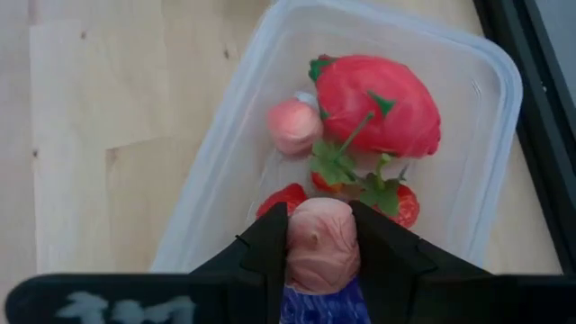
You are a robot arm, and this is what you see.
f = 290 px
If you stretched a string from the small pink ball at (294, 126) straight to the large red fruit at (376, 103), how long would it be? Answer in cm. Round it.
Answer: 4 cm
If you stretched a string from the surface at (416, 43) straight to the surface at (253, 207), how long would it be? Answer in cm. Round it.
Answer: 12 cm
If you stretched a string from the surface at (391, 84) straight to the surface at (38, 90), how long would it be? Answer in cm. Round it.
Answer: 22 cm
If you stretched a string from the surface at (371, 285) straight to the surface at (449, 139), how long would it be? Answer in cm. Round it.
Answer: 11 cm
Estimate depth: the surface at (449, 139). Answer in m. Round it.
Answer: 0.15 m
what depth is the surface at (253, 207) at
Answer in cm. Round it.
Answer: 17 cm
